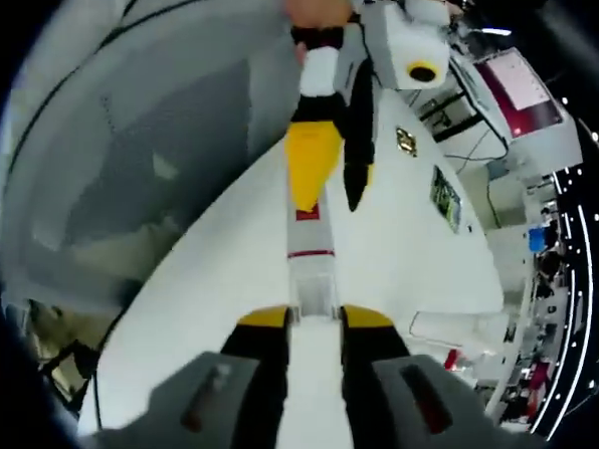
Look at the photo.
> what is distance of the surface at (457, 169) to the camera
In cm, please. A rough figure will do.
It's 169 cm away.
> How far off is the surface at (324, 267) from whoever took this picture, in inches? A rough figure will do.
Estimated at 4 in.
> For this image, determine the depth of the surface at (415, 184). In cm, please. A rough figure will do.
37 cm.
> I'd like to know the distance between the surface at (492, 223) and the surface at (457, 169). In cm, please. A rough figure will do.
Best guess: 204 cm.
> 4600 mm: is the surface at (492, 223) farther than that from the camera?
no
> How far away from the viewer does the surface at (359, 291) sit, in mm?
I'd say 281 mm.
